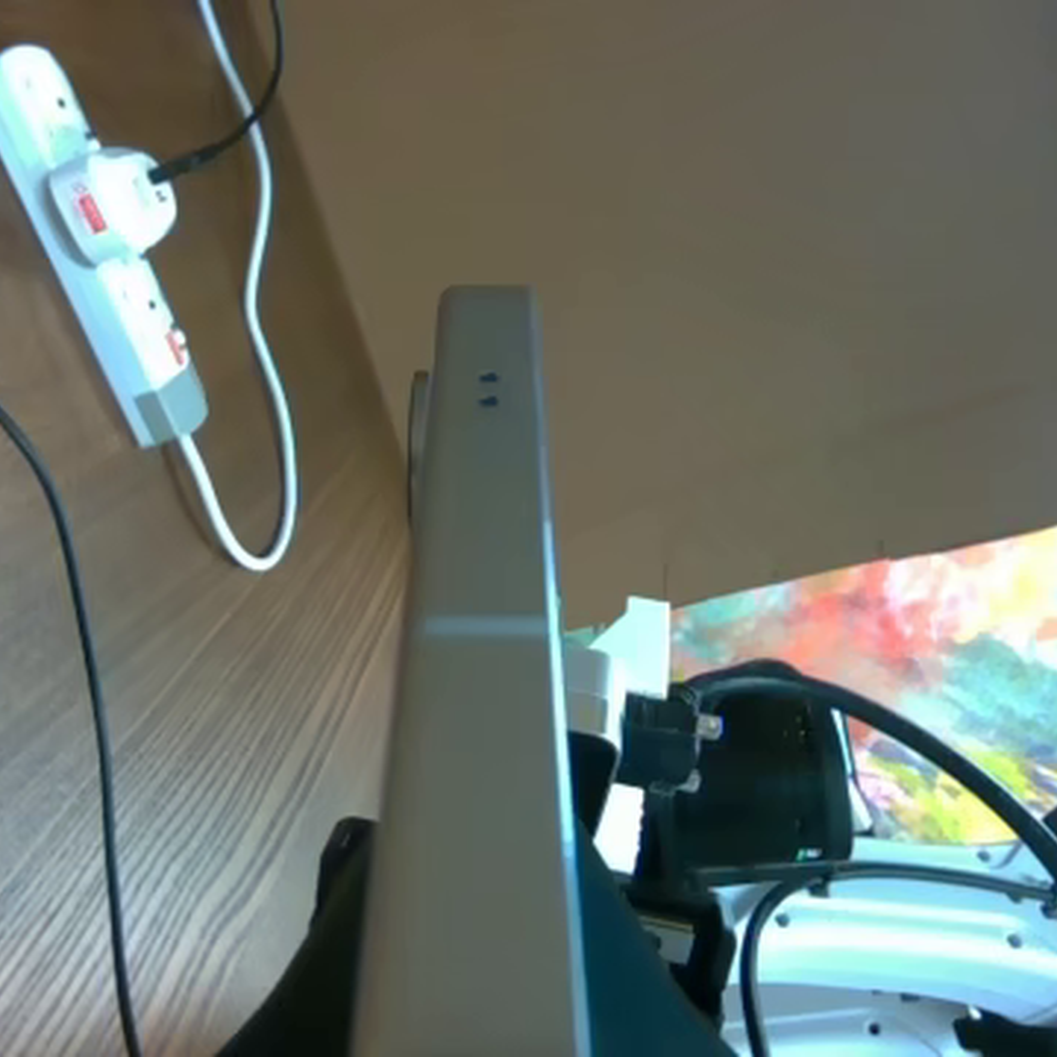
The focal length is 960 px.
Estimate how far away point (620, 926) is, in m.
0.069
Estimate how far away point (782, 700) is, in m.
0.296
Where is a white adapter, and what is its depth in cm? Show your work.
Pixel: (98, 206)
Opposite edges: (50, 263), (174, 204)
Size in pixels = sqrt((174 - 50)^2 + (263 - 204)^2) = 137 px
Real size ≈ 6.9 cm
Depth = focal length * real size / size in pixels = 960 * 6.9 / 137 = 48.4 cm
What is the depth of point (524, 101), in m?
0.805
